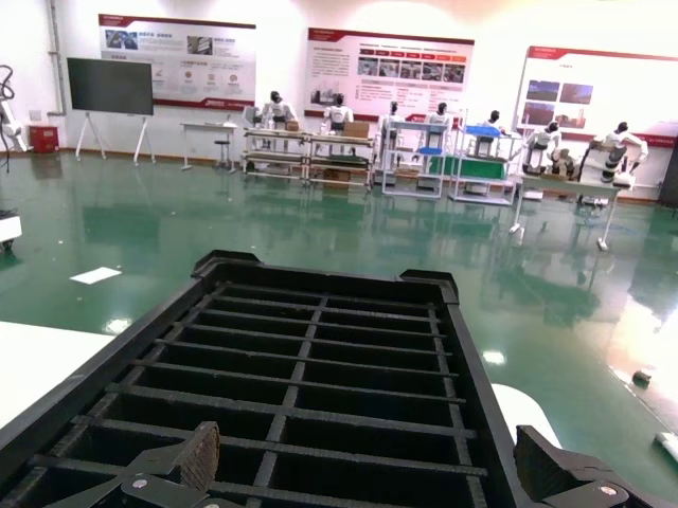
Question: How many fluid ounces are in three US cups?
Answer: Three US cups hold 24 US fluid ounces.

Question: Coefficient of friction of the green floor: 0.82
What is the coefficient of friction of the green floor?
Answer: 0.82

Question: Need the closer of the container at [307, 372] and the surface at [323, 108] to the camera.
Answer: The container at [307, 372].

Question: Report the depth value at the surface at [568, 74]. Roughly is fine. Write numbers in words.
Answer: Five hundred seventy-seven centimetres.

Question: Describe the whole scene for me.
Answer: A large black crate with a grid of bars across it fills the foreground, with dark gripper parts at the bottom edge of the view. Behind it is a wide room with a shiny green floor. Along the far white wall are several white and black humanoid robots at tables and carts, a dark screen on a stand, and large posters.

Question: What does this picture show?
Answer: It shows a black crate with a grid of bars in front of a robotics workspace, where humanoid robots stand along the far wall.

